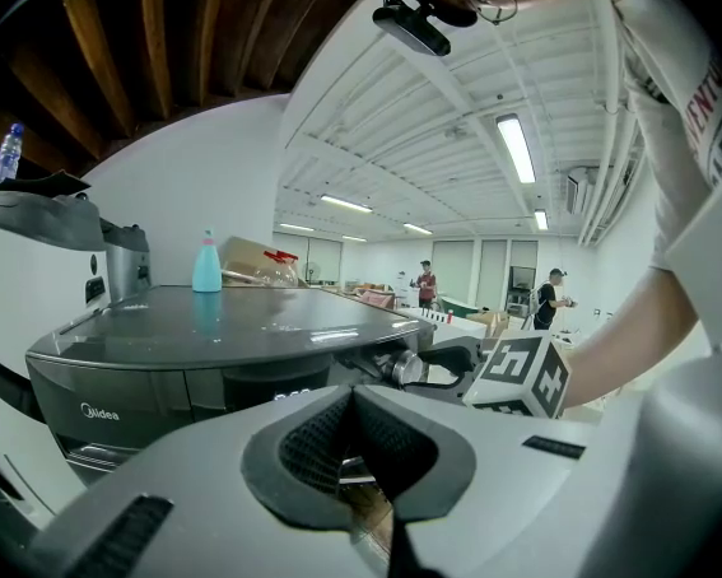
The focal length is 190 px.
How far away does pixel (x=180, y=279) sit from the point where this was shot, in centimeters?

110.3 cm

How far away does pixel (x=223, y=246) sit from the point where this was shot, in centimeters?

127.4 cm

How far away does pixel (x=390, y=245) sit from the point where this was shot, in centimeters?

539.5 cm

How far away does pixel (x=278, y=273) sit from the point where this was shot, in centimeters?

92.2 cm

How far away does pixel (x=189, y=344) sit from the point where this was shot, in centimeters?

15.4 cm

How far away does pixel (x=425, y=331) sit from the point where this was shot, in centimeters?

34.5 cm

